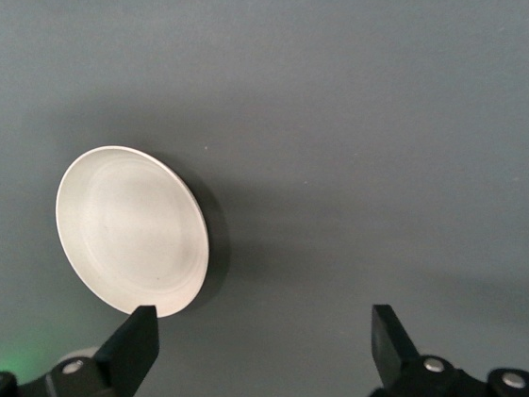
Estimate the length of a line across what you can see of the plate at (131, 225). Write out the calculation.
Physical size ≈ 19.5 cm
Edge pixels: (68, 167), (195, 294)
Size in pixels = √((195 − 68)² + (294 − 167)²) = 180 px
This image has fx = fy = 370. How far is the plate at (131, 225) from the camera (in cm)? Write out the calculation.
Depth = focal length × physical size / size in pixels = 370 × 19.5 / 180 = 40.1 cm
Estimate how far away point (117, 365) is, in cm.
11.8
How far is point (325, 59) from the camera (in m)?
0.318
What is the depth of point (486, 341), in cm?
33.9
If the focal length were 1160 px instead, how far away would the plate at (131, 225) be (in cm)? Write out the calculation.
Depth = focal length × physical size / size in pixels = 1160 × 19.5 / 180 = 125.7 cm
